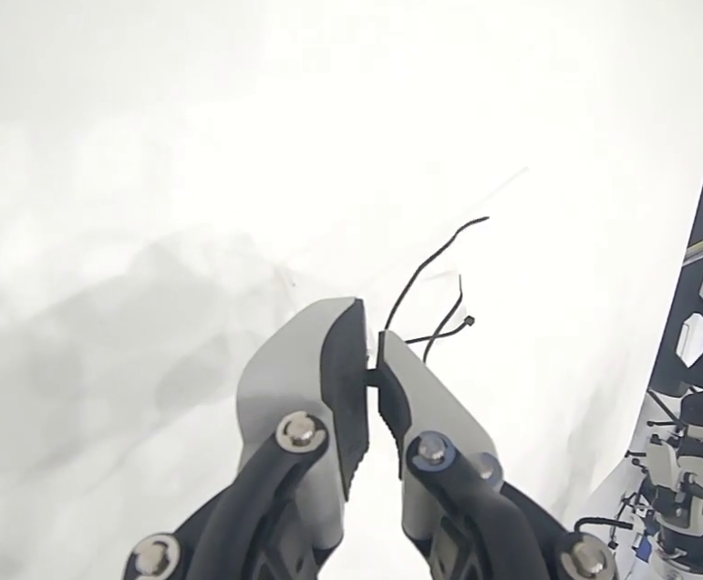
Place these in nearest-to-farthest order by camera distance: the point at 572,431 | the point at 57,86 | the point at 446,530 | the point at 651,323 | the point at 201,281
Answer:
the point at 446,530 → the point at 57,86 → the point at 201,281 → the point at 572,431 → the point at 651,323

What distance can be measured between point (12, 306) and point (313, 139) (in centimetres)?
10.1

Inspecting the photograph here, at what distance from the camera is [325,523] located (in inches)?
3.48

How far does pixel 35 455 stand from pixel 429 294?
0.165 meters

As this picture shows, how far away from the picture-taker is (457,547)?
74 mm

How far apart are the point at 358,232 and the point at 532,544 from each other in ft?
0.430

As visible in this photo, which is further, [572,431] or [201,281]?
[572,431]

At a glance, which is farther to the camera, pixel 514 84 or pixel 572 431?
pixel 572 431

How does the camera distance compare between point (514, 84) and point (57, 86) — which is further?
point (514, 84)

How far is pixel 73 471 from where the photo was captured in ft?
0.414

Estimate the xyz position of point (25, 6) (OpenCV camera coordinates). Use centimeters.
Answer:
(-7.2, -6.3, 10.0)

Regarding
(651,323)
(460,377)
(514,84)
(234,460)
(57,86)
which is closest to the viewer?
(57,86)

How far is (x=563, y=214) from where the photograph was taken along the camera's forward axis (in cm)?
28.1

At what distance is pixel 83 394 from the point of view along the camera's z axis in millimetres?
124

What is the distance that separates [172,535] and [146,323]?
0.075 meters

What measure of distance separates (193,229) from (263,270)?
28 mm

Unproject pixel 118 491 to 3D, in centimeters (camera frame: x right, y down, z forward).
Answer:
(-7.6, 6.5, 13.6)

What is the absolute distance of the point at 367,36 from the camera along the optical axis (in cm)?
15.8

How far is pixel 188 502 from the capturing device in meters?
0.154

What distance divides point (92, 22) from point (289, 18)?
5.6cm

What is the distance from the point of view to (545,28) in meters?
0.221

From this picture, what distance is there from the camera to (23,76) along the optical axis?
10.3 cm

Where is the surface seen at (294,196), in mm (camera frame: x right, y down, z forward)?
(-19, -32, 154)
